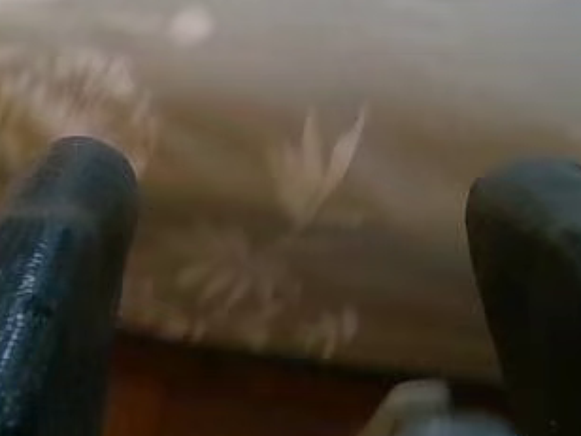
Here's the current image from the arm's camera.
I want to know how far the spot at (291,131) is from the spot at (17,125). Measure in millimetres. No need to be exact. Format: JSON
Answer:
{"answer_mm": 140}
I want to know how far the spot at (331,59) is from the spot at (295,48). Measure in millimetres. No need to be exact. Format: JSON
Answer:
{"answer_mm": 19}
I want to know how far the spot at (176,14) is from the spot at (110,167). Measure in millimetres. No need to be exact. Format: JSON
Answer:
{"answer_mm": 306}
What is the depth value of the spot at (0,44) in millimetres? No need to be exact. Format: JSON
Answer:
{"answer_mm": 376}
